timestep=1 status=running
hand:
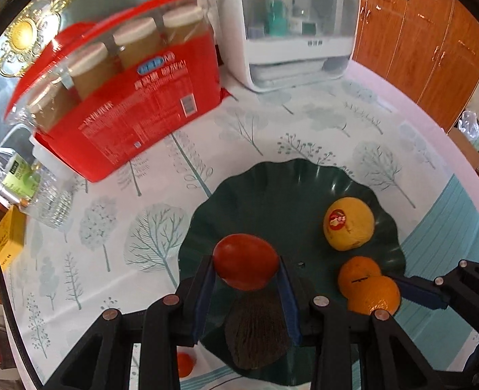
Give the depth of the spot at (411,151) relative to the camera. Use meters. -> 0.261 metres
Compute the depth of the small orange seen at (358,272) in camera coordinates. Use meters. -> 0.158 metres
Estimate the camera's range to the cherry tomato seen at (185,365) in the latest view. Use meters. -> 0.147 metres
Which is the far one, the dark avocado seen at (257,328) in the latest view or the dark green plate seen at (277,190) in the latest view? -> The dark green plate
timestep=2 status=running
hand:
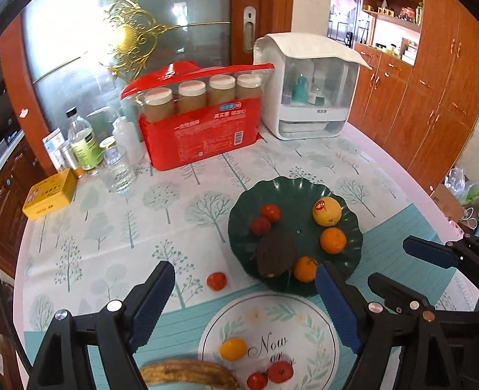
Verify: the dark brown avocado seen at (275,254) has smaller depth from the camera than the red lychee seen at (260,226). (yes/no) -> Yes
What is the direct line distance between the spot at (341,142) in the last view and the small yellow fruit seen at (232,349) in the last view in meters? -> 0.609 metres
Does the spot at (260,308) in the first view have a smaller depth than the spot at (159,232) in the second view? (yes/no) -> Yes
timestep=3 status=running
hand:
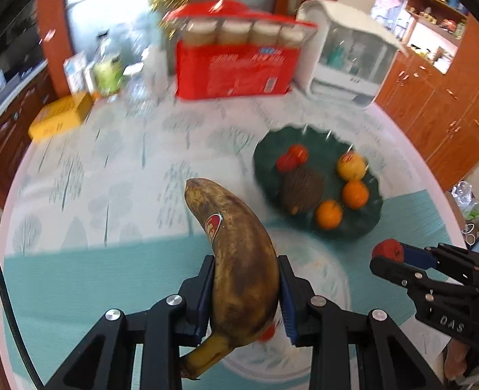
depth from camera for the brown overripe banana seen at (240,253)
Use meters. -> 0.099 metres
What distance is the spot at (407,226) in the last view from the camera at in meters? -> 0.314 metres
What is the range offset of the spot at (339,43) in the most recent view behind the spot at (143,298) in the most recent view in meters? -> 0.159 metres
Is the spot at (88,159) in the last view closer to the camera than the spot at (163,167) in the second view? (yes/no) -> Yes
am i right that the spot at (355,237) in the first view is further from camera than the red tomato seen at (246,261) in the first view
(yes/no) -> Yes
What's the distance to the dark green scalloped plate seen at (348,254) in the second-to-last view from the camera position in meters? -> 0.307 metres
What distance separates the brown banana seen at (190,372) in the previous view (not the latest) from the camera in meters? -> 0.178 metres
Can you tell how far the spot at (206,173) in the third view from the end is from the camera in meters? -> 0.274 metres
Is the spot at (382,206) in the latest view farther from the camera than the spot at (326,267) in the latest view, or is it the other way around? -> The spot at (382,206) in the latest view
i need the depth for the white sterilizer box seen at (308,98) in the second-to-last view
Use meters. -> 0.481 metres
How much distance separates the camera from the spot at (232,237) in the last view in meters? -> 0.107 metres
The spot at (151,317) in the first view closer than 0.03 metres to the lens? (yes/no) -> No
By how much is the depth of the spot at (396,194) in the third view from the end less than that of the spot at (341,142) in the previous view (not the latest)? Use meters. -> 0.347 metres
